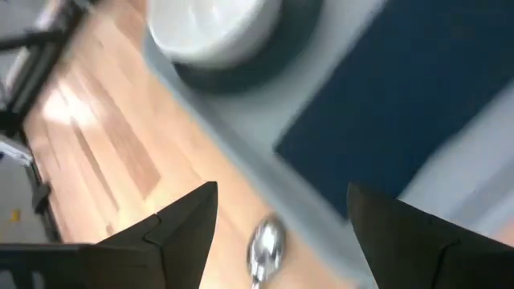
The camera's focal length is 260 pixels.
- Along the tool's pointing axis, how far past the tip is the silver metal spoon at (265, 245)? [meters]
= 0.115
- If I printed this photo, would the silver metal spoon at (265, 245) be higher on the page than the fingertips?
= no
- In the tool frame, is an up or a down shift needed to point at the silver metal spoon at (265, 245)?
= down
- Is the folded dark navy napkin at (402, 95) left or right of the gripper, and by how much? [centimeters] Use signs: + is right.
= +11.4
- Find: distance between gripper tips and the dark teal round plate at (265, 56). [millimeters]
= 227
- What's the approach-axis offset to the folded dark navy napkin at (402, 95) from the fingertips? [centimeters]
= 13.0
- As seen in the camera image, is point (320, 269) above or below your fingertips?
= below
